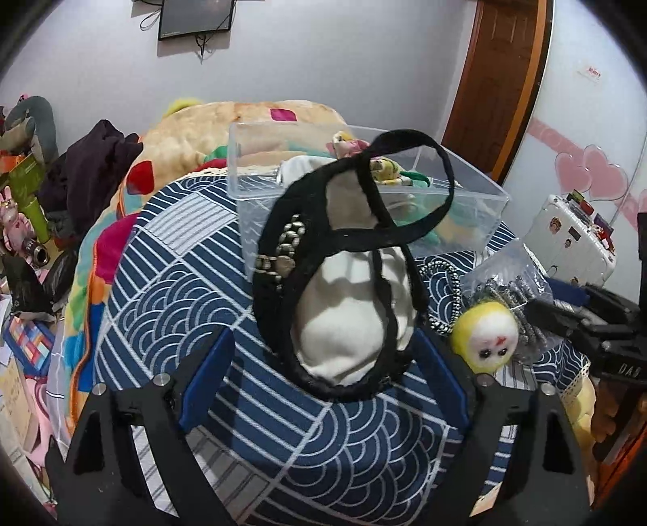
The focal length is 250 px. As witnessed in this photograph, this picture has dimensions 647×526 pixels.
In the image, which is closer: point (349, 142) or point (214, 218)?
point (349, 142)

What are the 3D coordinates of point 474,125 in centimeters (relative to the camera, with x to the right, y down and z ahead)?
(126.7, -114.7, 157.9)

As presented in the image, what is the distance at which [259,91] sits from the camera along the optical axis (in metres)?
1.20

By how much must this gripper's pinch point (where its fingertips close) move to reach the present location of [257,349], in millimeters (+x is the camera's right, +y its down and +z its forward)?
(-39, 17, 6)

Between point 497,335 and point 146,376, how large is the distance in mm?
209

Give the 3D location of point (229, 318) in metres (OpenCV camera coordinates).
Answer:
(-0.060, 0.036, 0.147)

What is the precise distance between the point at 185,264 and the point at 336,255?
12.0 centimetres

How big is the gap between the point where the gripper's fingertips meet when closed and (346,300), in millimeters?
24

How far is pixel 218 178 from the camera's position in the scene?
10.95 inches

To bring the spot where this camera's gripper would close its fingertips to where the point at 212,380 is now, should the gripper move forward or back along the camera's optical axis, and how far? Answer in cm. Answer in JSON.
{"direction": "back", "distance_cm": 4.8}

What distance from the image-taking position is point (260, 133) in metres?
0.23

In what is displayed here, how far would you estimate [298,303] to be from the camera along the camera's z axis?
0.372 ft

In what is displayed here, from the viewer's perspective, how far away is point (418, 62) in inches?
54.36

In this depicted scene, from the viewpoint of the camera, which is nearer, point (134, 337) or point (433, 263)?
point (134, 337)

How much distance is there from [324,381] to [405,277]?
7.0 cm

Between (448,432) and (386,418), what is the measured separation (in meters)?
0.04

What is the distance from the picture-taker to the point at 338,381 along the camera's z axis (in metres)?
0.12

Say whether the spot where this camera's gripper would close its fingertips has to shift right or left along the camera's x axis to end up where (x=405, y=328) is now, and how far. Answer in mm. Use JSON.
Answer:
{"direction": "right", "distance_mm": 44}

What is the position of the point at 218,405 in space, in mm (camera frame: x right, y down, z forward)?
(-56, 76, 108)

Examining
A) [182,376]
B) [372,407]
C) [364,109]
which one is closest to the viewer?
[182,376]

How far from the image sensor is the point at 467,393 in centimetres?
6.2

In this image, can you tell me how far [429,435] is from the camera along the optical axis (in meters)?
0.11

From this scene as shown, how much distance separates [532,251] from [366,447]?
3.065 ft

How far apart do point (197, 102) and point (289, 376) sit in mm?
1528

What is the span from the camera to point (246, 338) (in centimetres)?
14.0

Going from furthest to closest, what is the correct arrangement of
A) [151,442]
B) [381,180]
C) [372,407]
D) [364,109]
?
1. [364,109]
2. [381,180]
3. [372,407]
4. [151,442]
